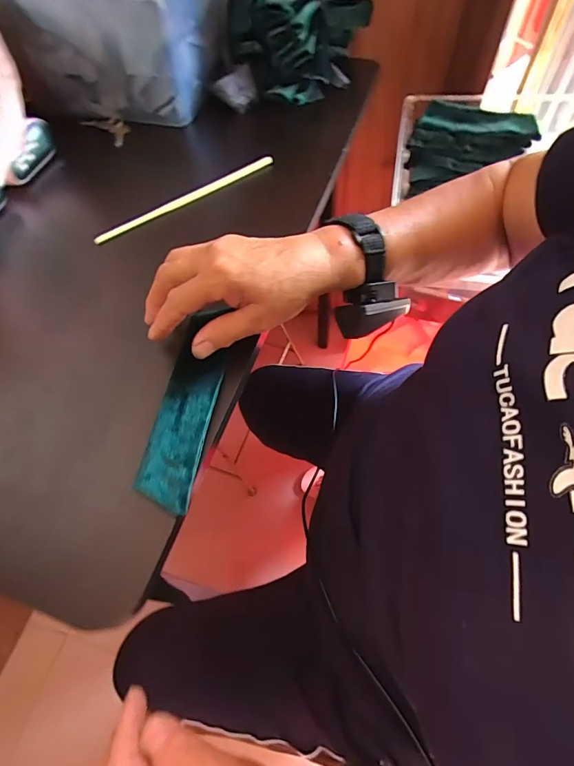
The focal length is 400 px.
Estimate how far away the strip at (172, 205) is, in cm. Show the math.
Edge pixels: (94, 244), (273, 159)
True size ≈ 22.7 cm
Size in pixels = √((273 − 94)² + (244 − 159)²) = 198 px
Distance from the camera = focal length × true size / size in pixels = 400 × 22.7 / 198 = 45.9 cm
